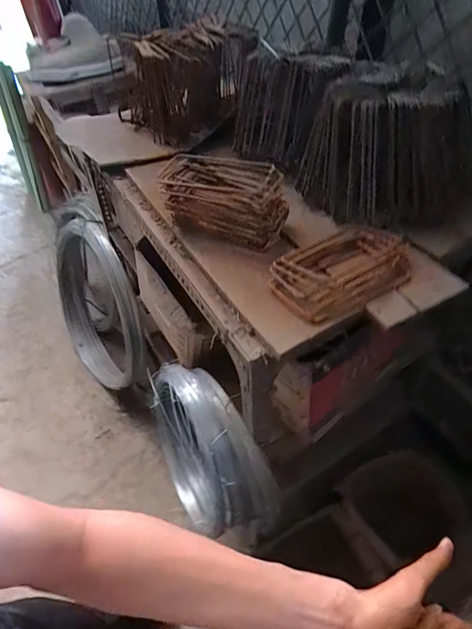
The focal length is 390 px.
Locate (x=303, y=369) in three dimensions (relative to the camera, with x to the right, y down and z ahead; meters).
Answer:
(0.109, 0.089, 0.627)

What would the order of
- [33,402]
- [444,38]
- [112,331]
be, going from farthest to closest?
[112,331]
[33,402]
[444,38]

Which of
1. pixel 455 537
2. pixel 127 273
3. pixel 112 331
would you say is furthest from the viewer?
pixel 112 331

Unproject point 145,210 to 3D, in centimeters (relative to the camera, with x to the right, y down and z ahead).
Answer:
(-19.6, -22.6, 84.4)

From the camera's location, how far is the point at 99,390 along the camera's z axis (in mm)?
1687

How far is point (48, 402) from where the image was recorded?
66.65 inches

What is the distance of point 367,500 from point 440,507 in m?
0.22

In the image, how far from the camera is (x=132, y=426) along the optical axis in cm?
158.5

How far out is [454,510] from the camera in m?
1.21

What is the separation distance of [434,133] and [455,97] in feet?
0.18

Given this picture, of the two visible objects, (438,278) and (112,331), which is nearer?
(438,278)

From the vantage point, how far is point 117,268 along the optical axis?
1632mm

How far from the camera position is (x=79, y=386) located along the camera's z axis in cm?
171.6

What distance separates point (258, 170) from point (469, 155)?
1.264ft

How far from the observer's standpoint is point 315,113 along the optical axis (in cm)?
71.9

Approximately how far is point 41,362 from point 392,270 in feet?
5.62

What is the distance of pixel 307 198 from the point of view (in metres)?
0.78

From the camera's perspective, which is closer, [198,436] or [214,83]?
[198,436]

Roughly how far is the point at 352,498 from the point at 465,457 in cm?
37.5

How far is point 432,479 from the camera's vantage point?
1236mm

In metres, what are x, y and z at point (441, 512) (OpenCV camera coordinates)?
(0.650, 0.625, 1.229)

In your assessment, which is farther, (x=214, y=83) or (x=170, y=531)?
(x=214, y=83)

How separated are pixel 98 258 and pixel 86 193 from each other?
43.4 cm
